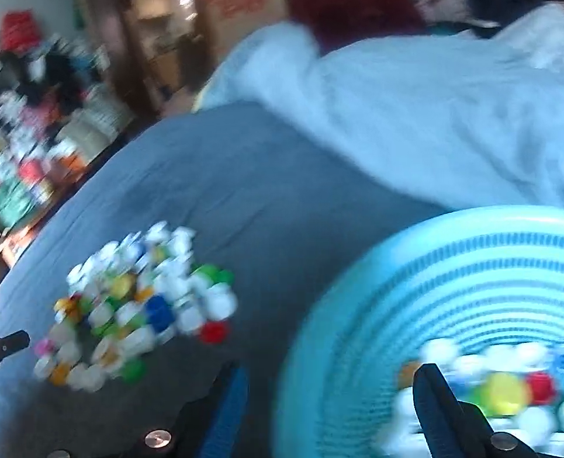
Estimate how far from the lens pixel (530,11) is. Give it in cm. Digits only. 95.3
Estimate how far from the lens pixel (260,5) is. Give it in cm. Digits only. 156.5
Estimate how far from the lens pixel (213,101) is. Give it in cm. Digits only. 136.6
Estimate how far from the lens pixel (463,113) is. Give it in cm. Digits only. 57.0
